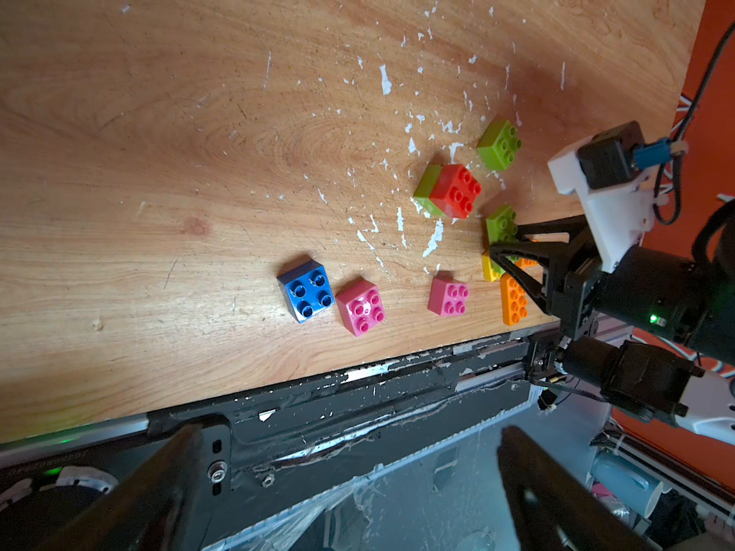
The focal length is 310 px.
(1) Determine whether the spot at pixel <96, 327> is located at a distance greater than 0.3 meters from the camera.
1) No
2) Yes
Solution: 1
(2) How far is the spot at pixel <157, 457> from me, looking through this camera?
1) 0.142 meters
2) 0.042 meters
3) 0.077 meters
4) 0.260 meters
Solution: 3
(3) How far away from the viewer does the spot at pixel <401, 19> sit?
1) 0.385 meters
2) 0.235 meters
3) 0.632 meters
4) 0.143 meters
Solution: 2
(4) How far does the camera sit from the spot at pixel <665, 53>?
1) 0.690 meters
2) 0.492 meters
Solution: 2
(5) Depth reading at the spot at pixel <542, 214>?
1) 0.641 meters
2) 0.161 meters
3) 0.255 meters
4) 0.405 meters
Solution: 4
